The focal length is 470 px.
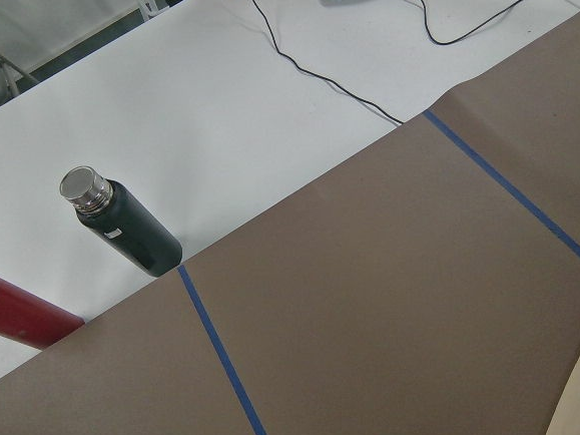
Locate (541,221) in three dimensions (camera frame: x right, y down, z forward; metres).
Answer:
(0.293, 0.004, 0.541)

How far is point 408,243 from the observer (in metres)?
0.565

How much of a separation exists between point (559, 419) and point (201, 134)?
696mm

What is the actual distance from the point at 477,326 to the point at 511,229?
0.127m

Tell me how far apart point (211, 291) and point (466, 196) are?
1.116 ft

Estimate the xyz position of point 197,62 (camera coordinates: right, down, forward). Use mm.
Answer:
(-192, -322, 972)

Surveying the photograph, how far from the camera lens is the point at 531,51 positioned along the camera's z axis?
66.3cm

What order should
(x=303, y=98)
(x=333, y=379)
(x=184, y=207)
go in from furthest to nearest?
1. (x=303, y=98)
2. (x=184, y=207)
3. (x=333, y=379)

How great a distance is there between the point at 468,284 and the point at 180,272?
35.8cm

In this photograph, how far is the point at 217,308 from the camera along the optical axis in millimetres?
580

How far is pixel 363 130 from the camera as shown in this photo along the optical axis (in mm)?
792

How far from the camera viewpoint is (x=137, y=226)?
2.059ft

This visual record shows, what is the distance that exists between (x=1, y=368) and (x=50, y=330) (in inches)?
5.76

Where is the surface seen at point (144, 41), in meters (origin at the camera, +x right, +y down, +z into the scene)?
(-0.325, -0.393, 1.045)

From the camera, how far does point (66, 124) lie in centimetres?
96.9

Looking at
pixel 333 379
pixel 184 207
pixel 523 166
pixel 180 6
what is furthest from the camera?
pixel 180 6

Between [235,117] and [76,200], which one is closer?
[76,200]

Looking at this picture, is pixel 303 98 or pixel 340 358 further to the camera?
pixel 303 98

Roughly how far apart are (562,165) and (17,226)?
2.922 feet

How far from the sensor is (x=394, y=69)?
0.844 metres

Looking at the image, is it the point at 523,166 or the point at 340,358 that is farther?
the point at 523,166

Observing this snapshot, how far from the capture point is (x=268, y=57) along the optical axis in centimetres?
93.1

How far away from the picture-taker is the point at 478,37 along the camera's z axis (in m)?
0.837
